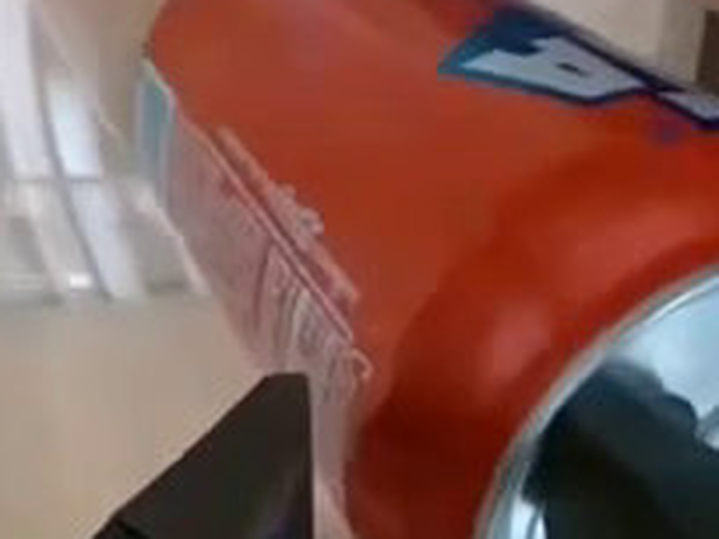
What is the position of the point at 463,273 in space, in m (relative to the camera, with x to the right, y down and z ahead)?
(0.010, 0.000, 0.108)

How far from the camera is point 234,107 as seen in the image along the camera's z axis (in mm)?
149

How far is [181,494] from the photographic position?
79 mm

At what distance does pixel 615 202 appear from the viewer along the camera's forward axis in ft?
0.349

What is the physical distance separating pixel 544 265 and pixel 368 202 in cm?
2.5

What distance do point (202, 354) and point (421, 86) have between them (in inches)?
4.44

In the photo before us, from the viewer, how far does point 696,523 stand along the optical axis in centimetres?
7.8

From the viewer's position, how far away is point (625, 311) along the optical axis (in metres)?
0.102

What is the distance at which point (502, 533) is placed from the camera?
0.106m

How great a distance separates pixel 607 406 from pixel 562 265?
0.53 inches

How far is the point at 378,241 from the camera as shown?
118 mm

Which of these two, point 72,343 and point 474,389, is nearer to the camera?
point 474,389

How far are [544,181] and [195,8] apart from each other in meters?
0.080

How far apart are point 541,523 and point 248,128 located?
64 millimetres

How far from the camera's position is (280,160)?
5.41 inches

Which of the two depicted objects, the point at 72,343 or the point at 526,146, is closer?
the point at 526,146

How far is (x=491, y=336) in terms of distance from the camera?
0.104m

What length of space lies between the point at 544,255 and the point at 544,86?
2.7cm

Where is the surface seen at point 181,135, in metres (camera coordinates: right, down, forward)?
(-0.025, -0.019, 0.159)

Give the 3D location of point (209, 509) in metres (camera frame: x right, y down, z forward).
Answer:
(-0.010, 0.016, 0.077)
